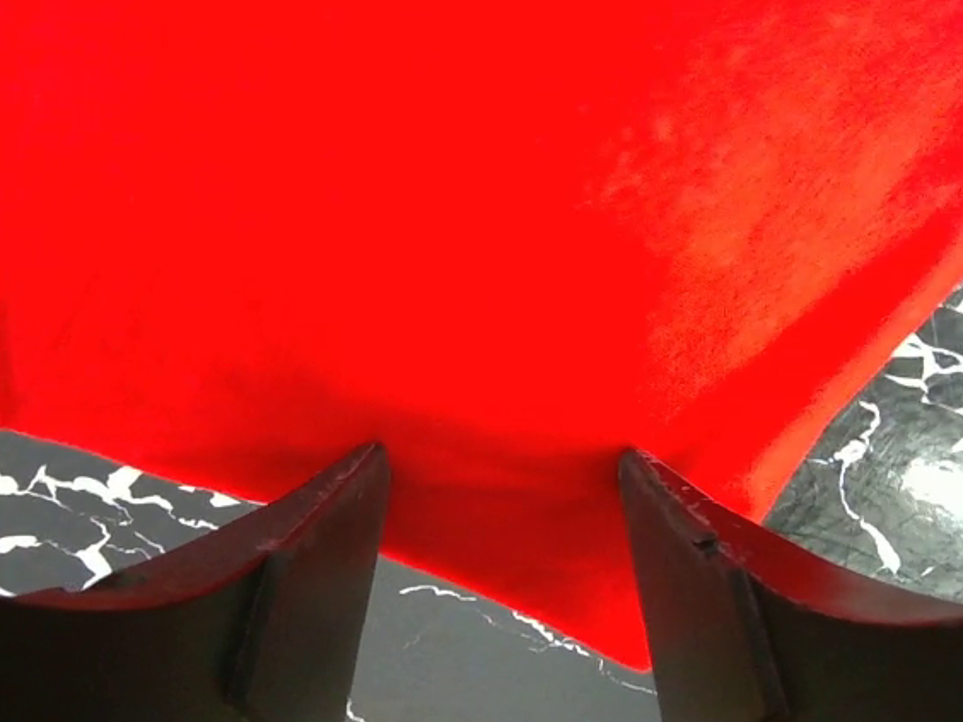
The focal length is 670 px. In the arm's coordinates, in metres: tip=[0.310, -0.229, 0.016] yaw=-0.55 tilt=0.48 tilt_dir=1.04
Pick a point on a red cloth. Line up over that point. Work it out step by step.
Red cloth: at (506, 224)
Spot straight below the gripper: (502, 468)
Error right in the picture ≈ 0.001 m
Error up in the picture ≈ 0.054 m
Picture right, in the arm's axes = (cos(yaw), sin(yaw)) = (cos(-0.55), sin(-0.55)) = (0.853, -0.523)
Picture up, in the arm's axes = (-sin(yaw), cos(yaw)) = (0.523, 0.853)
Move = error right · picture right + error up · picture up = 0.001 · (0.853, -0.523) + 0.054 · (0.523, 0.853) = (0.029, 0.046) m
Goal = tip + move = (0.310, -0.229) + (0.029, 0.046) = (0.339, -0.183) m
Length of the move = √(0.029² + 0.046²) = 0.054 m
Lined up to begin with (within 0.02 m)? 0.054 ≥ 0.02, so no
